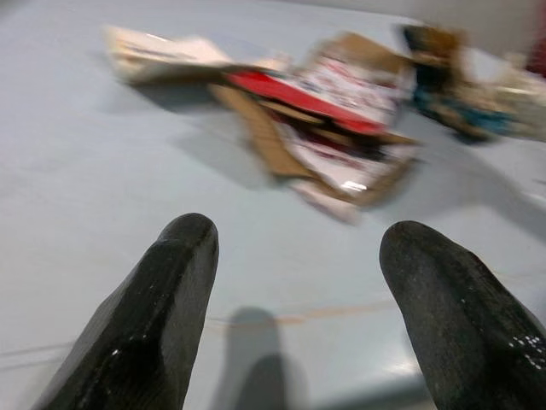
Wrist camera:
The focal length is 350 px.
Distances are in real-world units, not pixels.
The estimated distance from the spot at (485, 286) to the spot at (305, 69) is 10 inches.
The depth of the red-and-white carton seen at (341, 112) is 10 inches.
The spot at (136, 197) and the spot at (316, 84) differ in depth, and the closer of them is the spot at (136, 197).
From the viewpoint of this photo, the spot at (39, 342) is 4 inches away.
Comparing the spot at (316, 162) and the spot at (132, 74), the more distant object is the spot at (132, 74).
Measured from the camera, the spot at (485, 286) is 3 inches away.
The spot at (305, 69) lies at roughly 11 inches from the camera.
